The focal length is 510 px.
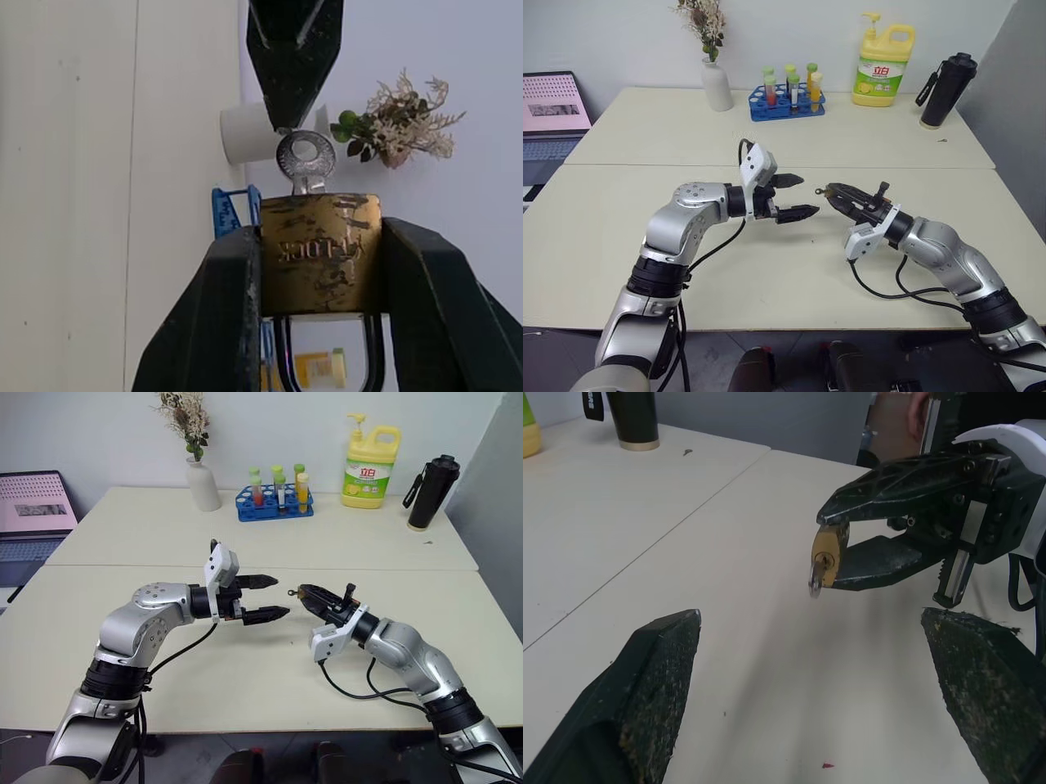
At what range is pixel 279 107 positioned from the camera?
0.13 meters

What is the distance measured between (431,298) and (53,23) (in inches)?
10.82

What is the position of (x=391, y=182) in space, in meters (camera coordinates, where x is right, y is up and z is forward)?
(0.189, 0.021, 0.734)

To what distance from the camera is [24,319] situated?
0.23 metres

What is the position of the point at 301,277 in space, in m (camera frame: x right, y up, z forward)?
(0.007, -0.015, 0.095)

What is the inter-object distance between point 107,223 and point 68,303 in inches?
2.62

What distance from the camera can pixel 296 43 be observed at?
0.10 metres

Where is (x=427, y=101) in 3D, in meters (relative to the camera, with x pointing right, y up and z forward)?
(0.233, 0.134, 0.709)

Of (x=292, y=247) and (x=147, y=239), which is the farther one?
(x=147, y=239)

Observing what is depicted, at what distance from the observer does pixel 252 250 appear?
8.7 cm

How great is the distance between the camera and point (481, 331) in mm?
65

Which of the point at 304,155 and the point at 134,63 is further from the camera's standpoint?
the point at 134,63

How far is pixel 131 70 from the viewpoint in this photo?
1.264 ft

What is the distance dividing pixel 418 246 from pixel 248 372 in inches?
1.38

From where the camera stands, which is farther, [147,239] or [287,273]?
[147,239]

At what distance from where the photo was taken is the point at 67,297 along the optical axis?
0.26 meters

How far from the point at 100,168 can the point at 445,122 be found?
18.71 inches

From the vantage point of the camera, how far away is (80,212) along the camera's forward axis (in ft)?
0.94

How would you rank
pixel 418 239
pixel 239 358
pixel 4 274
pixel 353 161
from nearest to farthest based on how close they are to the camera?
pixel 239 358
pixel 418 239
pixel 4 274
pixel 353 161

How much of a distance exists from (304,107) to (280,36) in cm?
3.6

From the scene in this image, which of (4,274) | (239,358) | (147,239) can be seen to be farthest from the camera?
(147,239)

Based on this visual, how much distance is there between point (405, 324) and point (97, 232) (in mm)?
252

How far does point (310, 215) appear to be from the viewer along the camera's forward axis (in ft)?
0.32
